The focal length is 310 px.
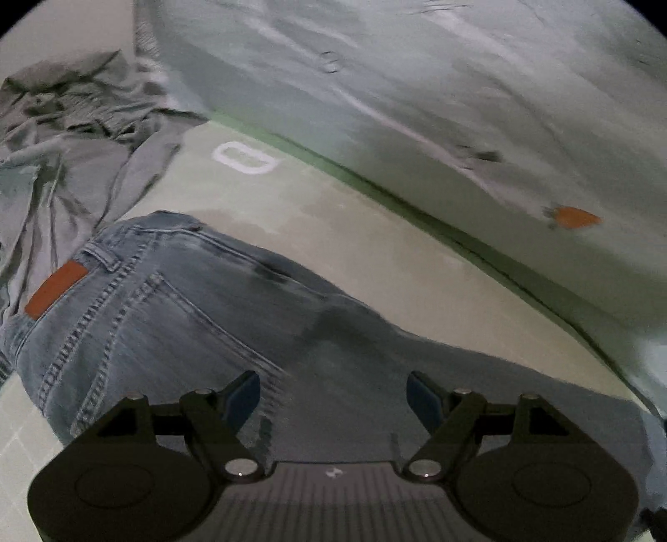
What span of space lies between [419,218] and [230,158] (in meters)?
0.275

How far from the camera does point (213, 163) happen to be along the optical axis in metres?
0.369

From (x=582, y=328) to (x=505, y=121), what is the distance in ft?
1.099

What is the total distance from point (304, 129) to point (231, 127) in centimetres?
14.2

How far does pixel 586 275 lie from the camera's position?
0.303m

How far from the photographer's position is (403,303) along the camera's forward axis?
318 mm

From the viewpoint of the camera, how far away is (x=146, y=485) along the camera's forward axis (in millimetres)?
47

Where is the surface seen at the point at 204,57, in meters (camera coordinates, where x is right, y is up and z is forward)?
(-0.204, 0.387, 0.341)

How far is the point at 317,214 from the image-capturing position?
35.8 centimetres

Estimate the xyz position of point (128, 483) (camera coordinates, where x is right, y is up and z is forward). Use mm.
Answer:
(-43, -37, 46)

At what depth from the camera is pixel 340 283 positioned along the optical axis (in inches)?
12.22

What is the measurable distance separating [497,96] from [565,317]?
33.1 centimetres

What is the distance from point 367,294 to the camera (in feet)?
1.020

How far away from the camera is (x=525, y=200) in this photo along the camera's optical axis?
29.1cm

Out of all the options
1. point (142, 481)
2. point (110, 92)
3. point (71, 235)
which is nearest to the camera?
point (142, 481)

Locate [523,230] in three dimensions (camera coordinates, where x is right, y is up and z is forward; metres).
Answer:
(0.228, 0.088, 0.317)

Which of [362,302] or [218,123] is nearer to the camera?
[362,302]

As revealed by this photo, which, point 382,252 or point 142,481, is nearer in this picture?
point 142,481

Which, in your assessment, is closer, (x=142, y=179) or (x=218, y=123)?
(x=142, y=179)

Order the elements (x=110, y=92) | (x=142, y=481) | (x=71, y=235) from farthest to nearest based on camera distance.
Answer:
1. (x=110, y=92)
2. (x=71, y=235)
3. (x=142, y=481)

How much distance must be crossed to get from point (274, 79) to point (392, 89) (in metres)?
0.164

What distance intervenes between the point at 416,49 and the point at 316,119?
0.161 m

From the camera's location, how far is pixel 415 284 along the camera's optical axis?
338mm
